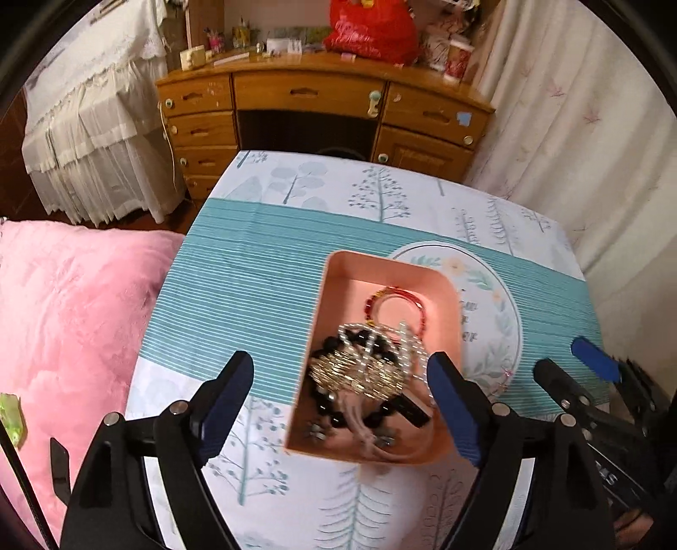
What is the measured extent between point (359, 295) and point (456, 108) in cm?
72.9

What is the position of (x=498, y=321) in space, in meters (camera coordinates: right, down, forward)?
(0.194, 0.042, 0.268)

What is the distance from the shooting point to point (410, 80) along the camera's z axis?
0.555m

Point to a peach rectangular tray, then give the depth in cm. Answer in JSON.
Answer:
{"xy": [338, 275], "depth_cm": 26.1}

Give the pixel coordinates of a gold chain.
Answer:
(350, 374)

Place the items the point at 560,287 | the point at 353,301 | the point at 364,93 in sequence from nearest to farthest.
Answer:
the point at 353,301 → the point at 560,287 → the point at 364,93

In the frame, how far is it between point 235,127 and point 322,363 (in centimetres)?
91.8

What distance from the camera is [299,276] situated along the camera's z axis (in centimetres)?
27.4

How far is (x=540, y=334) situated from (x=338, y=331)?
0.889 feet

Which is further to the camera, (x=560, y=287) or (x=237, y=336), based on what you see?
(x=560, y=287)

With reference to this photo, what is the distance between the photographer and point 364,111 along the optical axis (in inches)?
26.64

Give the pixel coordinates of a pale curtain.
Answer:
[571,126]

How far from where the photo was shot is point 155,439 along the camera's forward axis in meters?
0.053

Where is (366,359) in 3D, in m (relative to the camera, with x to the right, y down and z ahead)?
(0.025, 0.061, 0.214)

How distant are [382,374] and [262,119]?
907mm

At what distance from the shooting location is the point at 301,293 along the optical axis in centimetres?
26.4

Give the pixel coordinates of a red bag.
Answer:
(372, 30)

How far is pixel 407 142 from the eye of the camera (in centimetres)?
74.4

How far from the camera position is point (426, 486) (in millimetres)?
177

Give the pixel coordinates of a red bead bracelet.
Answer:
(395, 296)

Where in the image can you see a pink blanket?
[71,305]

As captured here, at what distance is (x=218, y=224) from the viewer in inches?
11.79

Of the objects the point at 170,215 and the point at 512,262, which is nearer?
the point at 512,262
